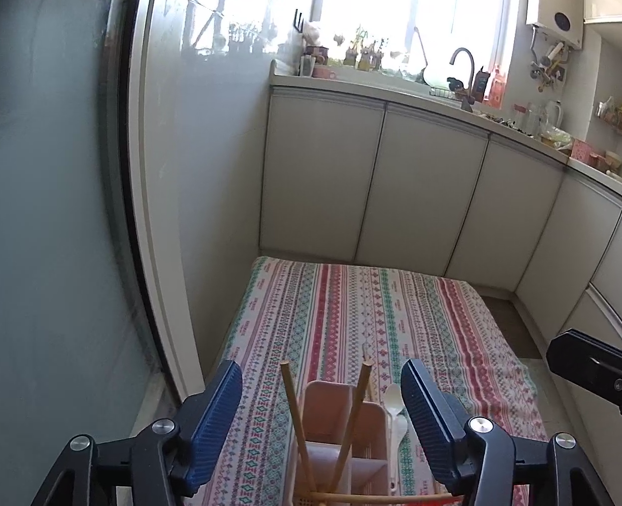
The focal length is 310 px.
> The point at <359, 364> is further than the point at <119, 229> by how much?
(A) 84.0 centimeters (B) 17.9 centimeters (C) 50.2 centimeters (D) 30.0 centimeters
(D) 30.0 centimeters
> The point at <197, 202> is further than the point at <322, 431> by how much?
(A) 27.3 centimeters (B) 43.5 centimeters
(A) 27.3 centimeters
> The point at <385, 57> is further than the point at <440, 63> by how much?
(A) 19.4 centimeters (B) 12.1 centimeters
(A) 19.4 centimeters
> The point at <260, 261> — depth?
(A) 158.6 centimeters (B) 76.9 centimeters
(B) 76.9 centimeters
> Please compute the straight-line distance between the point at <359, 364> and the point at <119, 229>.
(A) 26.7 centimeters (B) 43.8 centimeters
(B) 43.8 centimeters
